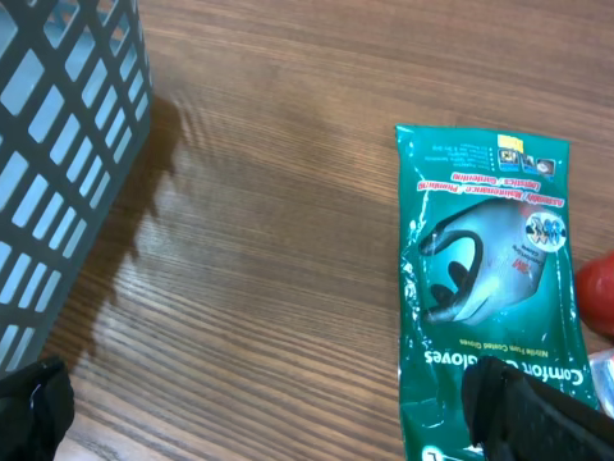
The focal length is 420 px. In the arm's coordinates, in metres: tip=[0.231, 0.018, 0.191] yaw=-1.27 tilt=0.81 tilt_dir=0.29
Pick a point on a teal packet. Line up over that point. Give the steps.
Teal packet: pixel (486, 274)
Where the gripper would land: (268, 383)
Error right in the image ≈ 0.156 m
Error up in the image ≈ 0.074 m
Image right, in the arm's axes = (cos(yaw), sin(yaw)) = (cos(-1.27), sin(-1.27)) = (0.296, -0.955)
Image up, in the arm's axes = (-sin(yaw), cos(yaw)) = (0.955, 0.296)
Move = error right × image right + error up × image up = 0.156 × (0.296, -0.955) + 0.074 × (0.955, 0.296) = (0.117, -0.127) m
Goal = tip + move = (0.231, 0.018) + (0.117, -0.127) = (0.348, -0.109) m
Distance to move = √(0.117² + (-0.127)²) = 0.173 m
Already lined up (within 0.02 m)? 0.173 ≥ 0.02, so no
